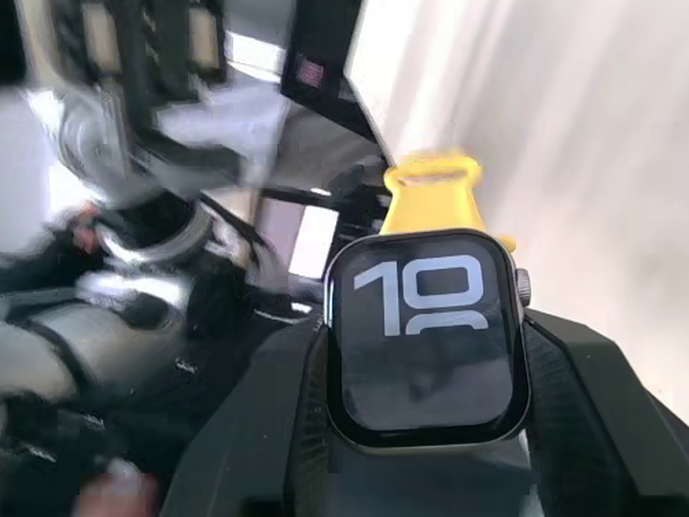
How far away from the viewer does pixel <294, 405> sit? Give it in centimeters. About 7.0 centimeters
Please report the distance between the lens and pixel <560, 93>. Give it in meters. About 0.227 meters
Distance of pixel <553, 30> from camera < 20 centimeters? No
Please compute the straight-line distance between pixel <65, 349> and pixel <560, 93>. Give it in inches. About 11.8 inches
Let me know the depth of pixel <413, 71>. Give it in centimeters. About 42.1 centimeters
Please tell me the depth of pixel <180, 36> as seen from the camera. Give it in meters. About 0.201 meters
